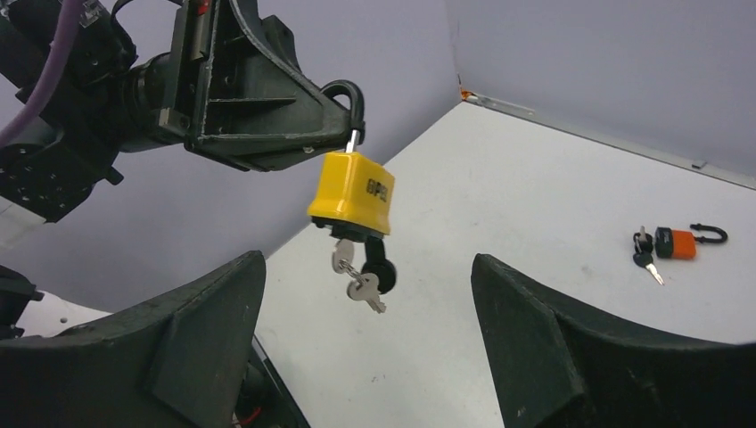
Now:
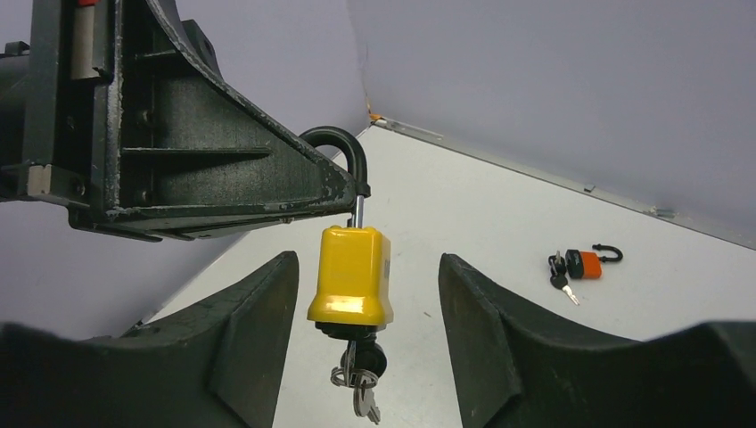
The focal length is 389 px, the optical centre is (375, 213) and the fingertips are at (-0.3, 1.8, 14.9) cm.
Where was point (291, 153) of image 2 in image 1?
[308, 99]
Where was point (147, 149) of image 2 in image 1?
[223, 100]
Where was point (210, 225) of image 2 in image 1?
[263, 153]
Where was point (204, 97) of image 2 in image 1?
[263, 65]
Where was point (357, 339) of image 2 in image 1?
[350, 238]
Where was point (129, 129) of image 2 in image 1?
[216, 88]
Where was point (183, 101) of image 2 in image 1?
[252, 69]
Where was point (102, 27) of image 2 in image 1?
[207, 25]
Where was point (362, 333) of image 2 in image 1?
[351, 233]
